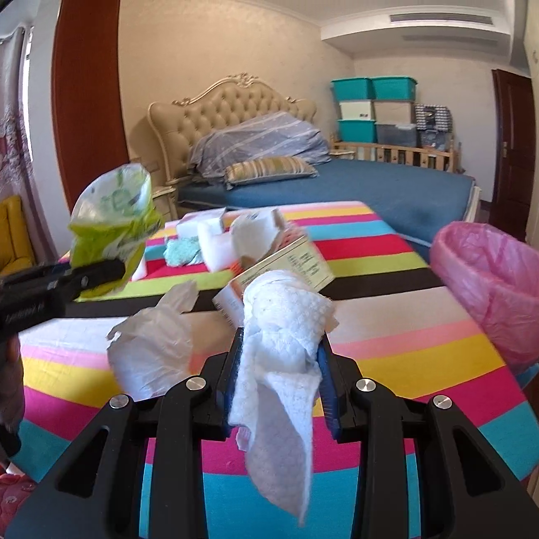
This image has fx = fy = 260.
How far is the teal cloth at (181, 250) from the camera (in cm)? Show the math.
Real size ≈ 4.4 cm
Endpoints: (179, 237), (184, 266)
Size in pixels = √((184 − 179)² + (266 − 237)²) = 29 px
Distance = focal length × real size ÷ size in pixels = 260 × 4.4 ÷ 29 = 39.4 cm
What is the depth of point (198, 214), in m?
0.481
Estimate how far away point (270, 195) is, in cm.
125.6
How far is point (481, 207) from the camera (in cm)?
281.5
